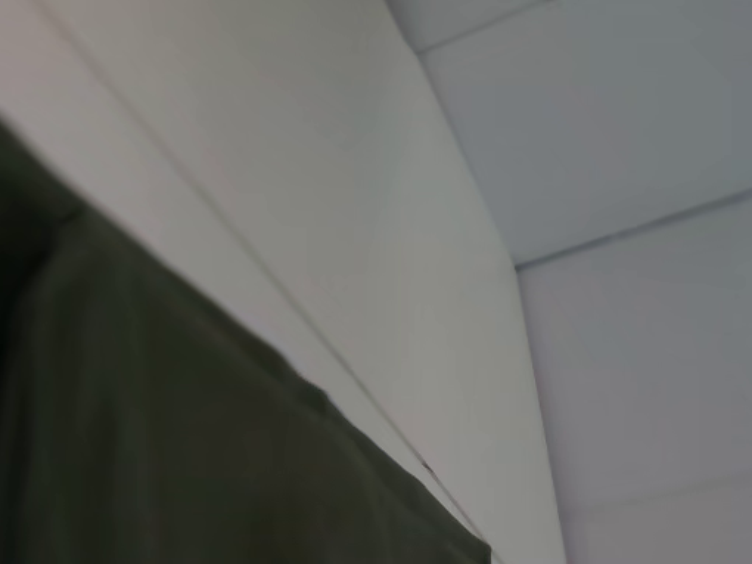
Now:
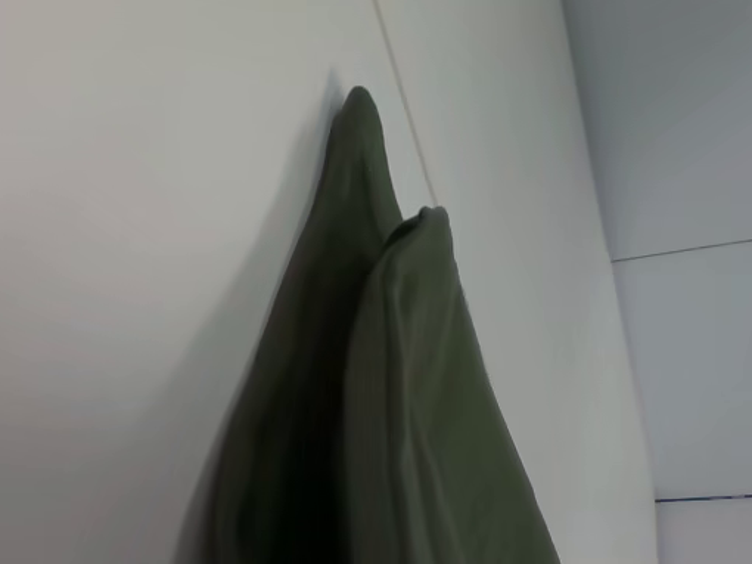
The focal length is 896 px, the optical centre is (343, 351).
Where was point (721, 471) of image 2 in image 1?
[567, 228]
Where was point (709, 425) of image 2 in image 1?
[547, 189]
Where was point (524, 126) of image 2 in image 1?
out of view
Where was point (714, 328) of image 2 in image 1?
[529, 98]
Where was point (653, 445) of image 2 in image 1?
[502, 219]
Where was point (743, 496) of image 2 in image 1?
[591, 245]
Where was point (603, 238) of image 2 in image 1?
[404, 36]
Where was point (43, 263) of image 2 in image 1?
out of view
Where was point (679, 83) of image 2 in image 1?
out of view
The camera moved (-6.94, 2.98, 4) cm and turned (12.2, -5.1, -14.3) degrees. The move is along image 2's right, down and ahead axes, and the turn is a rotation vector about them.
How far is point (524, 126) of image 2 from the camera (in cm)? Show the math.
Match in image 1: out of view, so can't triangulate
Estimated depth ≈ 57.9 cm
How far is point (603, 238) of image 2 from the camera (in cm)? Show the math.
Match in image 1: (404, 36)
Lens distortion: small
Corrected for the turn = (404, 36) rotated by (-12.2, 5.1, 14.3) degrees = (530, 267)
Shift in x = 530 - 603 = -73 px
Pixels from centre = 530 - 343 = 187 px
Depth = (focal length × move right - pixels from centre × move ahead) / shift = (896 × (-6.94) - 187 × 4) / (-73) = (-6218.24 - 748) / (-73) = -6966.24 / (-73) = 95.4 cm
